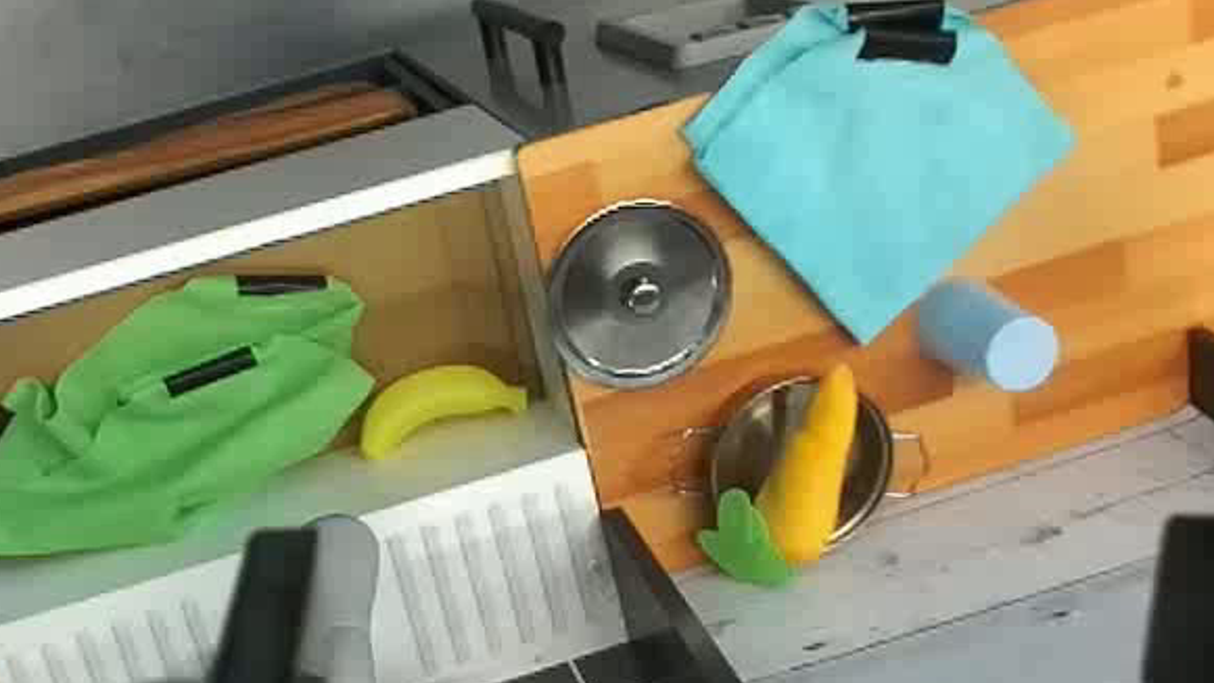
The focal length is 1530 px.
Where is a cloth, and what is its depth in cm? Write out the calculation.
Pixel: (870, 161)
Endpoints: (764, 242), (988, 34)
Apparent size = √((988 − 764)² + (242 − 34)²) = 306 px
Real size ≈ 14.5 cm
Depth = focal length × real size / apparent size = 1530 × 14.5 / 306 = 72.5 cm
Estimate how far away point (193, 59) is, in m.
1.252
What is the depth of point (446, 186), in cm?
75.9
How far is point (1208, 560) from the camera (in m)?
0.149
